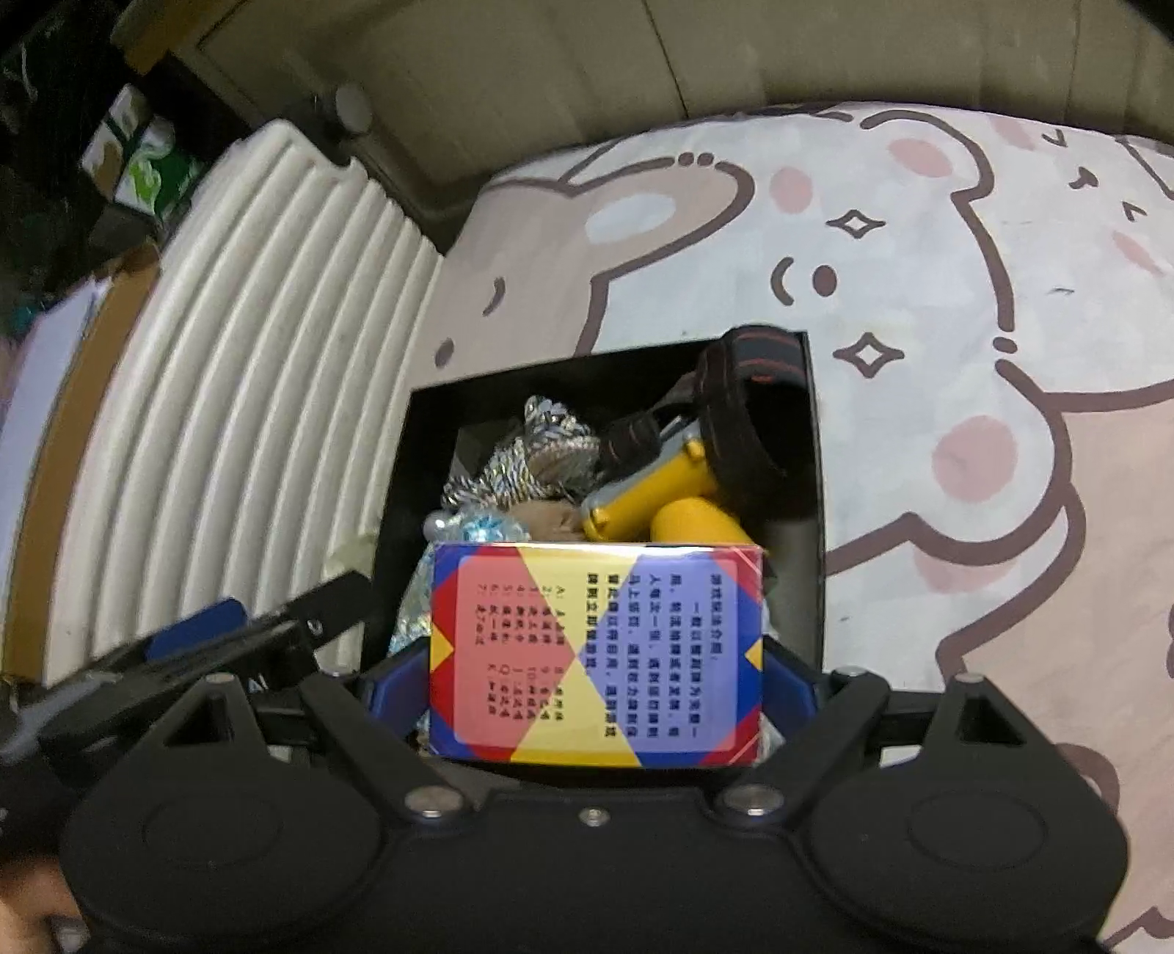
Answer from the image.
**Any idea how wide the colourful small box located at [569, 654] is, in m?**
The colourful small box located at [569, 654]: about 0.048 m.

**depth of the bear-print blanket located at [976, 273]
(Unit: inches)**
It's about 9.3 in away.

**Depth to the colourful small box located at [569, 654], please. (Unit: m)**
That's 0.112 m.

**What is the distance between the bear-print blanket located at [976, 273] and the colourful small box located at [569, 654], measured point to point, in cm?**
~30.5 cm

